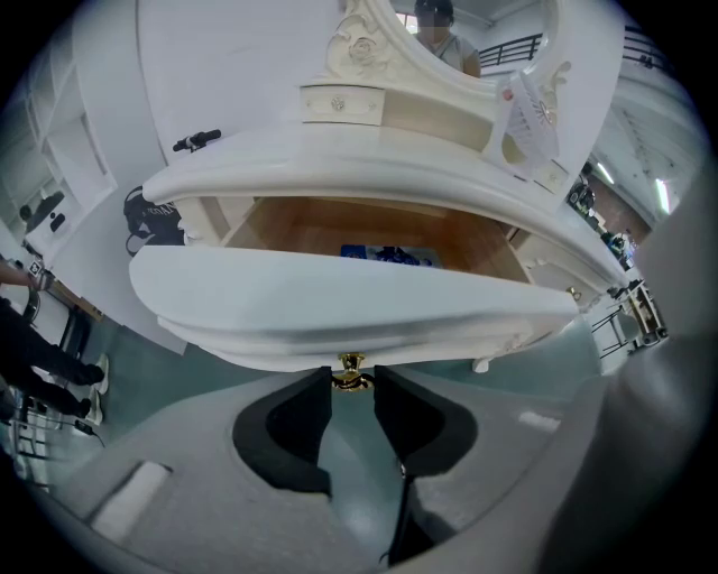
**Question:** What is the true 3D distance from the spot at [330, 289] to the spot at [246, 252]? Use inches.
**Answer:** approximately 2.4 inches

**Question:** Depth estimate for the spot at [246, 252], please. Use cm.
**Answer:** approximately 9.8 centimeters

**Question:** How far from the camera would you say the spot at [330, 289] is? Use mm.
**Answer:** approximately 95 millimeters

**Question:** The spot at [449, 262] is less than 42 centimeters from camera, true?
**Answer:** yes

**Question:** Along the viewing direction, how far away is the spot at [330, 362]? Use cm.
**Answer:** approximately 11.5 centimeters

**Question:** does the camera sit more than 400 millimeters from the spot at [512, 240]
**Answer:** no

